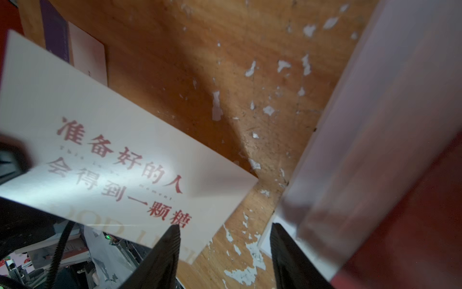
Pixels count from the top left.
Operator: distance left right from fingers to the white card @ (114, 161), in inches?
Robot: 2.6 inches to the left
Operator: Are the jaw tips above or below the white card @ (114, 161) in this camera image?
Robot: Below
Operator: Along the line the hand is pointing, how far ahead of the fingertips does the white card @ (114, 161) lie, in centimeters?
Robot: Approx. 1.7 centimeters
